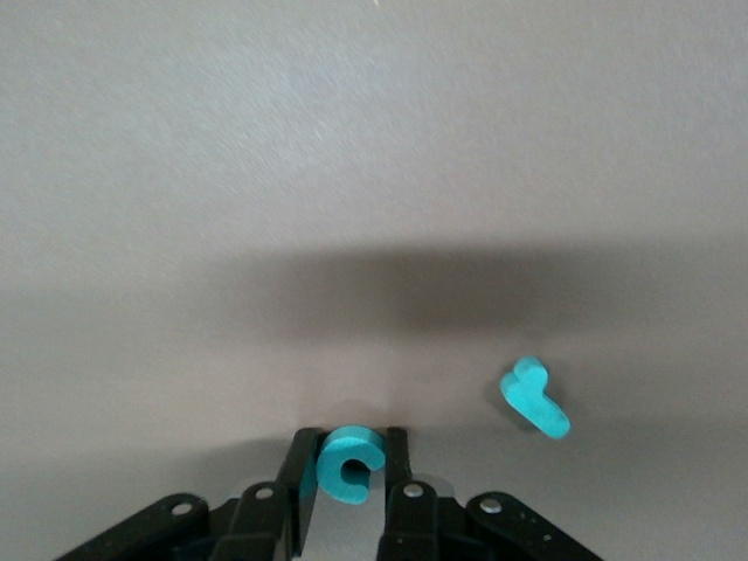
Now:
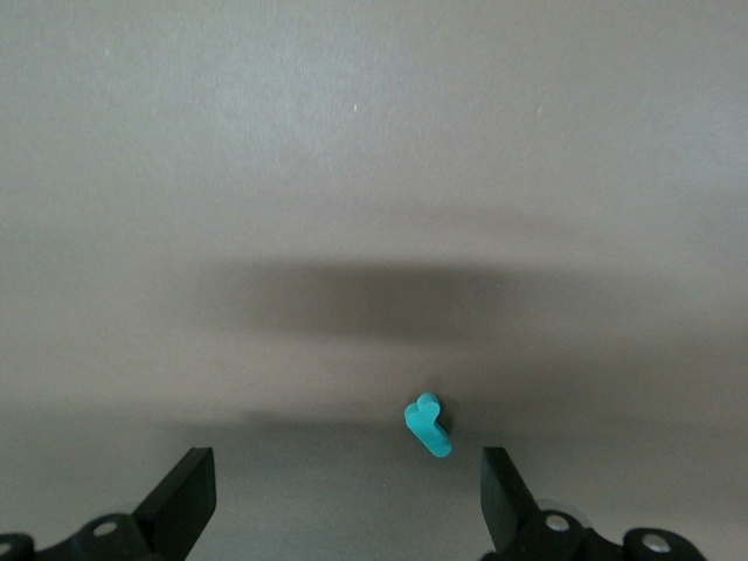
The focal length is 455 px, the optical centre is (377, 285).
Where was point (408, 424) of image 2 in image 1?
[509, 401]
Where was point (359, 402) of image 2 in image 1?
[439, 382]
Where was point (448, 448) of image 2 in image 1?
[565, 424]
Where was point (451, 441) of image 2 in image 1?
[568, 415]
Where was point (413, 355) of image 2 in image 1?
[500, 311]
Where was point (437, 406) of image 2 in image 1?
[543, 371]
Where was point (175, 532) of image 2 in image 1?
on the gripper
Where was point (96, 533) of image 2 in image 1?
on the gripper
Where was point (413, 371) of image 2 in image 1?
[503, 331]
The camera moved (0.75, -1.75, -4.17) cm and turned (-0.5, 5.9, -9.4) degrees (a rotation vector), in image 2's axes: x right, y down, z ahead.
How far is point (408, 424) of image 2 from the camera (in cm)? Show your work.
Match in image 1: (509, 401)
Lens distortion: small
Without the rotation = (509, 401) rotated by (0.5, -5.9, 9.4) degrees = (440, 410)
Shift in x = 440 - 408 = 32 px
Pixels from centre = 440 - 377 = 63 px
Depth = (focal length × move right - pixels from centre × move ahead) / shift = (455 × 0.75 - 63 × (-4.17)) / 32 = (341.25 - (-262.71)) / 32 = 603.96 / 32 = 18.9 cm
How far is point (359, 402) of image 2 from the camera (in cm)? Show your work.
Match in image 1: (439, 382)
Lens distortion: small
Without the rotation = (439, 382) rotated by (0.5, -5.9, 9.4) degrees = (376, 382)
Shift in y = 382 - 402 = -20 px
Pixels from centre = 382 - 285 = 97 px
Depth = (focal length × move down - pixels from centre × move ahead) / shift = (455 × (-1.75) - 97 × (-4.17)) / (-20) = (-796.25 - (-404.49)) / (-20) = -391.76 / (-20) = 19.6 cm
